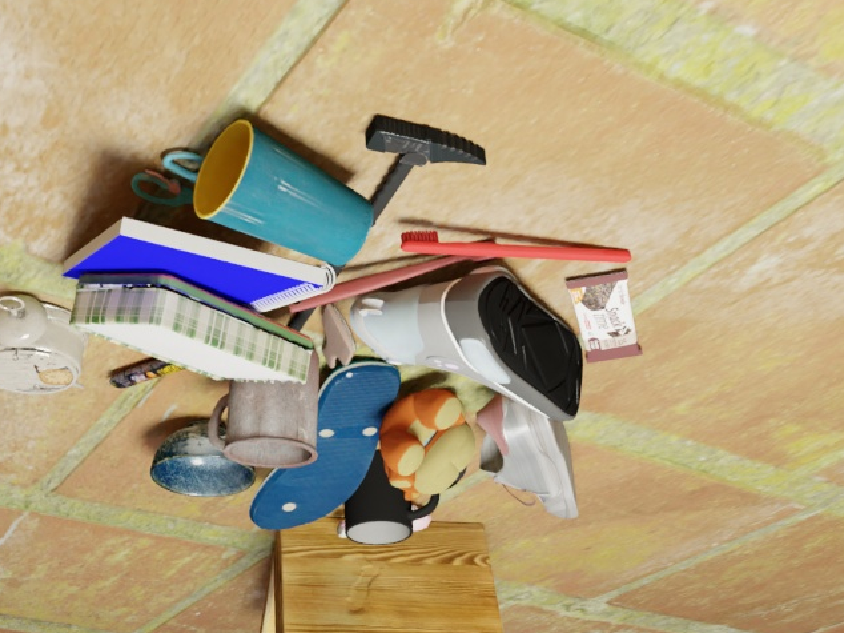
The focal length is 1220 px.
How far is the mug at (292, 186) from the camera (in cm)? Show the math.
Opposite edges: (204, 155), (354, 256)
Actual size parallel to the image plane ~ 13.7 cm
Size in pixels = sqrt((354 - 204)**2 + (256 - 155)**2) = 181 px
Distance from the camera = focal length * actual size / size in pixels = 1220 * 13.7 / 181 = 92.3 cm
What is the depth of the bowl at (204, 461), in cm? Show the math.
Opposite edges: (150, 471), (254, 471)
Actual size parallel to the image plane ~ 11.4 cm
Size in pixels = 254 - 150 = 104 px
Distance from the camera = focal length * actual size / size in pixels = 1220 * 11.4 / 104 = 133.7 cm
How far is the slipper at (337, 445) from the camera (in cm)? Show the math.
Opposite edges: (385, 362), (282, 530)
Actual size parallel to the image plane ~ 21.2 cm
Size in pixels = sqrt((385 - 282)**2 + (530 - 362)**2) = 197 px
Distance from the camera = focal length * actual size / size in pixels = 1220 * 21.2 / 197 = 131.3 cm
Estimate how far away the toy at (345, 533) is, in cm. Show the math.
Opposite edges: (337, 534), (428, 527)
Actual size parallel to the image plane ~ 11.6 cm
Size in pixels = sqrt((428 - 337)**2 + (534 - 527)**2) = 91 px
Distance from the camera = focal length * actual size / size in pixels = 1220 * 11.6 / 91 = 155.5 cm
